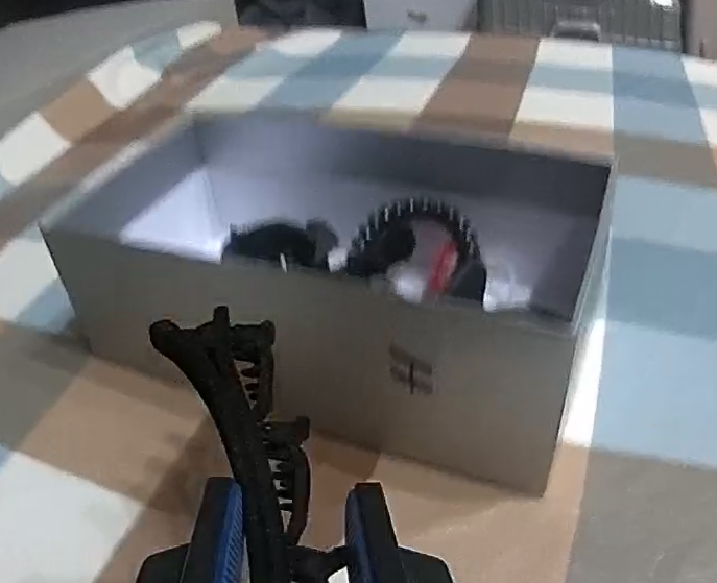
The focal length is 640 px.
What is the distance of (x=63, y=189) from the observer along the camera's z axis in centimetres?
38.7

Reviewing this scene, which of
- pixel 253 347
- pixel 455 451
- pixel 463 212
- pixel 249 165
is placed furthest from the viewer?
pixel 249 165

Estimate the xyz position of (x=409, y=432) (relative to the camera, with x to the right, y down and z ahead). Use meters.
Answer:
(0.015, 0.041, 0.185)

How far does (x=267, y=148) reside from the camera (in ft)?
0.88

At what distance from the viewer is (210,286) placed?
0.18m

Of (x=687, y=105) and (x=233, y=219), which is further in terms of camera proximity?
(x=687, y=105)

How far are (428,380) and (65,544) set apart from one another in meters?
0.12

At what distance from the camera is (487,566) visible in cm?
16.2

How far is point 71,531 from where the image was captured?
0.18m

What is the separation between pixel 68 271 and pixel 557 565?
18.9 cm

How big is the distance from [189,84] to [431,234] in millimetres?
361

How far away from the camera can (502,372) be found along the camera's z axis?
15.5 cm

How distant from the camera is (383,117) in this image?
0.41m

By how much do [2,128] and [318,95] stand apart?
245 mm

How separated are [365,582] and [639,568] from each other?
10.6cm

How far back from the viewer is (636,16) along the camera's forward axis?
4.000 feet

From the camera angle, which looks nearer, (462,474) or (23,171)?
(462,474)

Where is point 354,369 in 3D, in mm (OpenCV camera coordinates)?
(-1, 22, 178)

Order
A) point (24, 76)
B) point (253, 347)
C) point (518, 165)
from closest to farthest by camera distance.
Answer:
point (253, 347)
point (518, 165)
point (24, 76)

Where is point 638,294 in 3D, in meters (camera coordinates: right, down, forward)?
(0.115, 0.000, 0.247)

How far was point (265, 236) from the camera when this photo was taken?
232 mm

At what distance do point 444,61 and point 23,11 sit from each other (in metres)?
2.24

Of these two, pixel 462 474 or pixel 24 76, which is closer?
pixel 462 474
